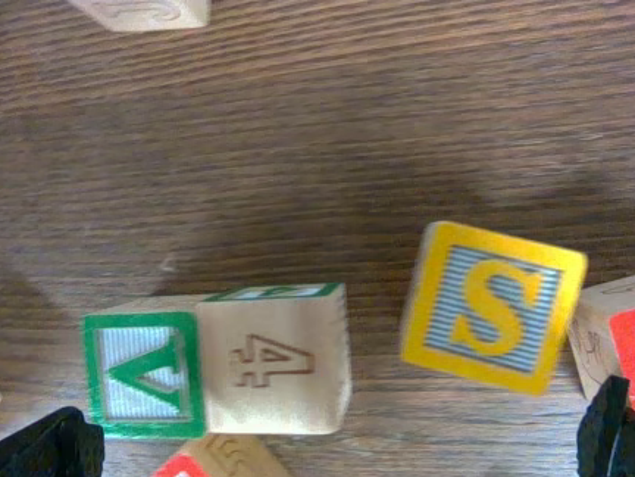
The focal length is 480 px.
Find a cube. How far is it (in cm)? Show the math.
Pixel: (494, 280)
Endpoints: (412, 287), (566, 326)
Size in the image = sqrt((566 - 412)**2 + (326 - 287)**2) = 159 px
Real size ~ 3.1 cm
Distance from the camera = focal length * real size / size in the image = 480 * 3.1 / 159 = 9.4 cm
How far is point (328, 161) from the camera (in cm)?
13.2
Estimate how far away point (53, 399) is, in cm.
15.1
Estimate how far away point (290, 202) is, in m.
0.134
